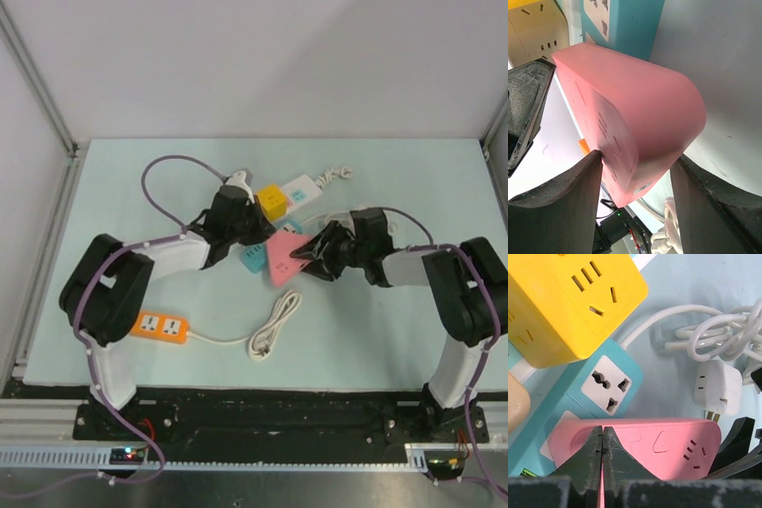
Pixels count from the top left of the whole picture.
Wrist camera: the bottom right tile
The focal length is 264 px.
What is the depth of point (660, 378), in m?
0.266
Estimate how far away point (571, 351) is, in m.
0.117
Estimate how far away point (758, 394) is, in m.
0.342
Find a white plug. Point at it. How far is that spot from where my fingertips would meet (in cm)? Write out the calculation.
Where the fingertips would meet: pixel (602, 435), depth ≈ 14.9 cm
White plug: pixel (717, 384), depth ≈ 28.9 cm
Ahead = object depth - fingertip depth = 28.9 - 14.9 = 14.0 cm
Right of the fingertips ≈ 12.5 cm
Down from the fingertips ≈ -3.7 cm
Straight-line distance = √(ahead² + right² + down²) = √(14.0² + 12.5² + (-3.7)²) = 19.1 cm
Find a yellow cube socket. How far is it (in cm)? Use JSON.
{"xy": [558, 297], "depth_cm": 11.0}
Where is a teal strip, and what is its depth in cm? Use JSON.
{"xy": [607, 382], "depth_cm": 19.6}
